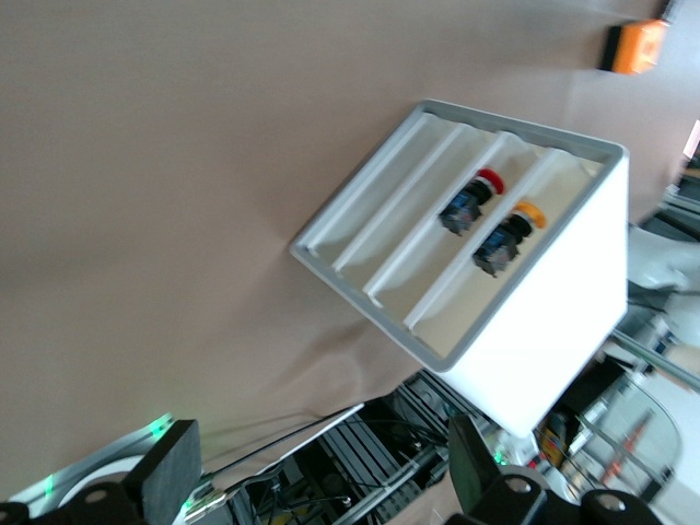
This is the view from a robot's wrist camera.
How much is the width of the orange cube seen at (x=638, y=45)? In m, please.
~0.099 metres
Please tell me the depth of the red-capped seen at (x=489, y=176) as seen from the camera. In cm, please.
~47.4 centimetres
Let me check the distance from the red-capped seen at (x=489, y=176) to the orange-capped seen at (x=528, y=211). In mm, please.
~67 millimetres
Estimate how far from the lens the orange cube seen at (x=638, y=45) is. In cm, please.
~73.0 centimetres
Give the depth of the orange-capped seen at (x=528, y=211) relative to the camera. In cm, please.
~43.2 centimetres
